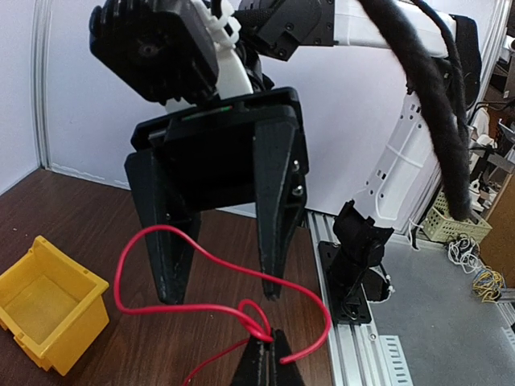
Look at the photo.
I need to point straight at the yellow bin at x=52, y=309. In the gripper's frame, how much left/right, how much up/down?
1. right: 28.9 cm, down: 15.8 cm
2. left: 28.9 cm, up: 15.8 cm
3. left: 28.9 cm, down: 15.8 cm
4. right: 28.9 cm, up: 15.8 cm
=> 3.
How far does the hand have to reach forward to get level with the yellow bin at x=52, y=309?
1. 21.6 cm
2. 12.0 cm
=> 2.
